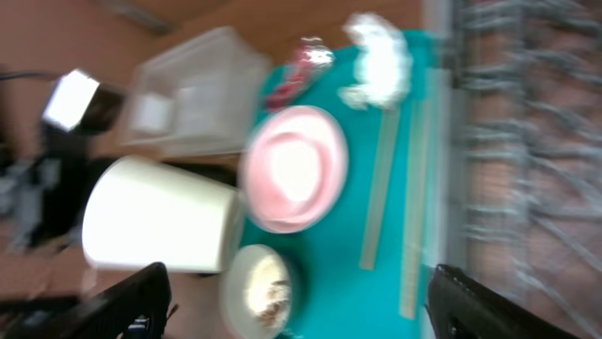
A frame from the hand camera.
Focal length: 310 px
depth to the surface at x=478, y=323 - 70 mm
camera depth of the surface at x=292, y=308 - 376 mm
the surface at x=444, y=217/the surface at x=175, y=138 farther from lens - The surface at x=175, y=138
